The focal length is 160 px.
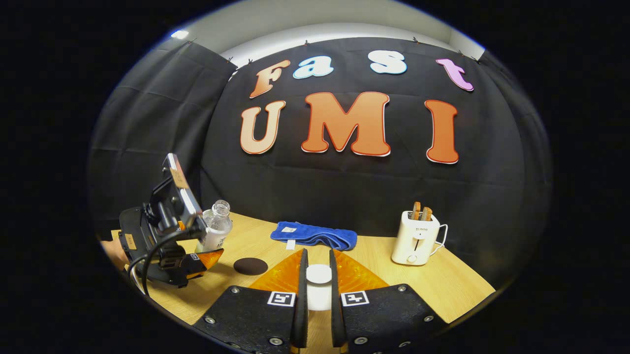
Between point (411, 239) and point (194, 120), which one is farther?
point (194, 120)

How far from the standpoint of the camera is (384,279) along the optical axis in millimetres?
289

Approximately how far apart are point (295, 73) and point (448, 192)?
0.928 meters

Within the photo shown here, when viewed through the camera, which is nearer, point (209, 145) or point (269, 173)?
point (269, 173)

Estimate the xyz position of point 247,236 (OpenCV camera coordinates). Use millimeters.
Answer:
(-262, 240, 522)

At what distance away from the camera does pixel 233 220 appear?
66.7 centimetres

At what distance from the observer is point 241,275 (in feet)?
0.922

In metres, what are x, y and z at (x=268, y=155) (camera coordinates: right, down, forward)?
(-0.216, -0.127, 0.673)

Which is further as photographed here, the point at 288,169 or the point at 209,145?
the point at 209,145

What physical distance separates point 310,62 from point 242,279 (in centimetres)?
103.9

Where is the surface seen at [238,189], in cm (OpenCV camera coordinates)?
(-40.2, 5.2, 74.1)

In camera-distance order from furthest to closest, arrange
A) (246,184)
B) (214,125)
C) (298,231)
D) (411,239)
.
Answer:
(214,125) → (246,184) → (298,231) → (411,239)

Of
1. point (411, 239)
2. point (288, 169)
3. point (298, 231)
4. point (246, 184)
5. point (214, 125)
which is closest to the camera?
point (411, 239)

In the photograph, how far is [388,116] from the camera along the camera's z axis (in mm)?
483

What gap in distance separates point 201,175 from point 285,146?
68.7cm

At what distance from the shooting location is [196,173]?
0.787m

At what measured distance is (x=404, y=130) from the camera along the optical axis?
1.529ft

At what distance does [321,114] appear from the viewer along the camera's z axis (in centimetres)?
57.8

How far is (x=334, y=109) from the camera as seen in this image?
1.829 ft

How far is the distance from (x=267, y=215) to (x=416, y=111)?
808mm

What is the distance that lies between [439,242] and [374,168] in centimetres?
43.9

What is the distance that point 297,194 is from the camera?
0.643 m

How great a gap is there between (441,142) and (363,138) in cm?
29.5
